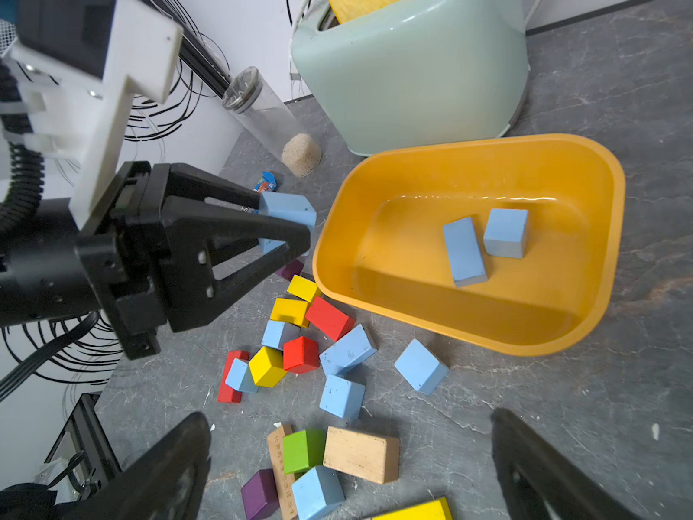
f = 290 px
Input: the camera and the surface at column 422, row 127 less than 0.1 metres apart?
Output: No
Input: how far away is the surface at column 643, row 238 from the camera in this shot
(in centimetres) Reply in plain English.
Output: Along the camera's viewing axis, the surface at column 643, row 238 is 22.1 centimetres out.
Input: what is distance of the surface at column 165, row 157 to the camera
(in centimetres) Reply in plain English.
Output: The surface at column 165, row 157 is at a depth of 68.7 centimetres.
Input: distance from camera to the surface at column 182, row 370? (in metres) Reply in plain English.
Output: From the viewpoint of this photo, the surface at column 182, row 370 is 0.476 metres away.
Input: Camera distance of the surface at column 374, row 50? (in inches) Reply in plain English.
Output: The surface at column 374, row 50 sits 10.3 inches from the camera.
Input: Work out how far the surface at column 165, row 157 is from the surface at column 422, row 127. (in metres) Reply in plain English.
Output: Going straight from the surface at column 165, row 157 to the surface at column 422, row 127 covers 0.636 metres.
